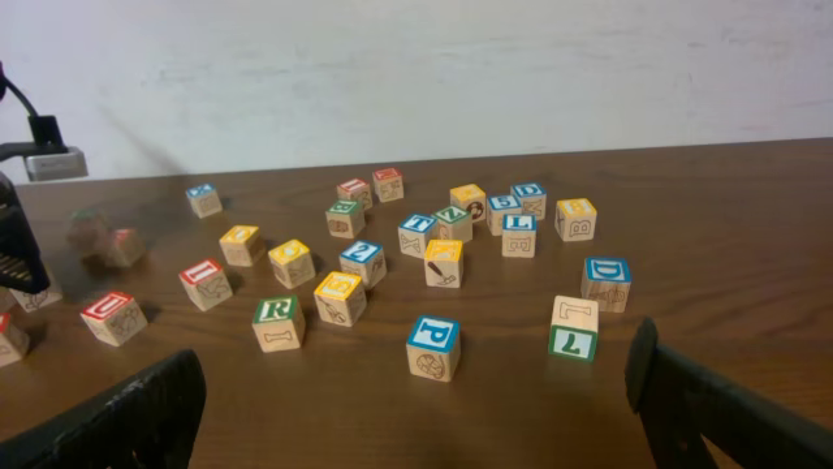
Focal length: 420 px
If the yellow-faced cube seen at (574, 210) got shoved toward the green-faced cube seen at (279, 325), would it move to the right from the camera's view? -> No.
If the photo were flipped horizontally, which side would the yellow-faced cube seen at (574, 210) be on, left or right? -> Left.
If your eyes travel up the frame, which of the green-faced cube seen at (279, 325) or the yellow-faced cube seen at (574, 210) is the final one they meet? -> The yellow-faced cube.
